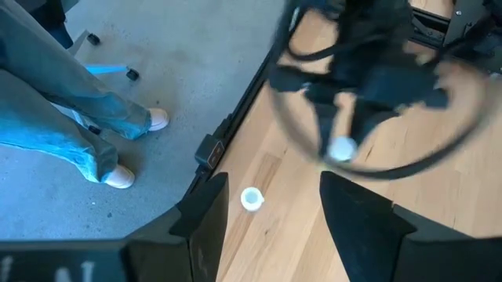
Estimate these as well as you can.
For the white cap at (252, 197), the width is 3.6 centimetres.
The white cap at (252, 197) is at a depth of 37.7 centimetres.
